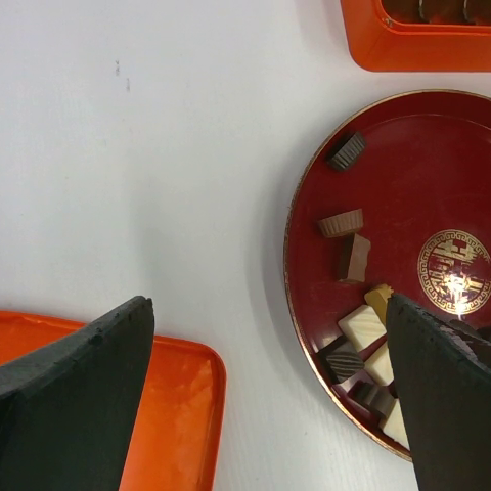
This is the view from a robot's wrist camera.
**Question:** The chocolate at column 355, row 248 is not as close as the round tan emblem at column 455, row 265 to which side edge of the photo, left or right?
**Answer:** right

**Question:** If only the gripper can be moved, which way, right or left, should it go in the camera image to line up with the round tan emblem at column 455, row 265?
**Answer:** right

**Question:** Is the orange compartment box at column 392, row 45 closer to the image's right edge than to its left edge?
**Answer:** yes

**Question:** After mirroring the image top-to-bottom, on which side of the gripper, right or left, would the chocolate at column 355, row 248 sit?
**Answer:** right

